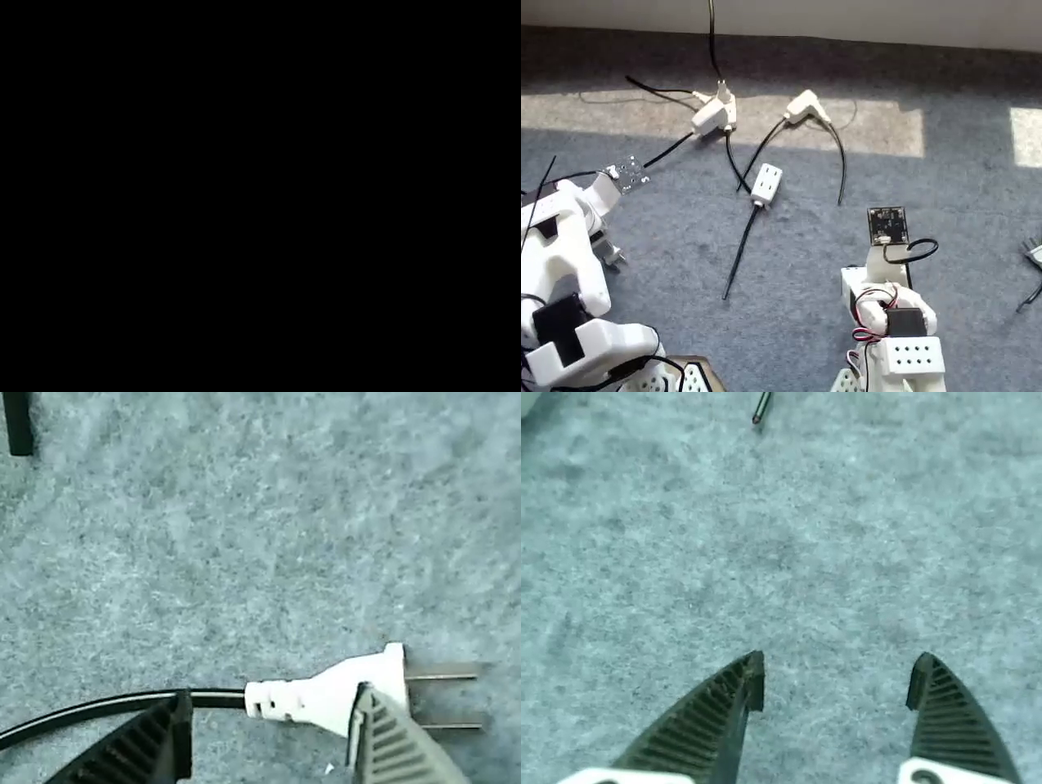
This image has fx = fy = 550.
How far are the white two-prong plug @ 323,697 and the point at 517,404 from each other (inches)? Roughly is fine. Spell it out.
three inches
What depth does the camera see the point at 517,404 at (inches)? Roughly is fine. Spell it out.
four inches
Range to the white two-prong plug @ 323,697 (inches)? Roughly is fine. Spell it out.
five inches
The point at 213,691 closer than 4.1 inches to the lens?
no
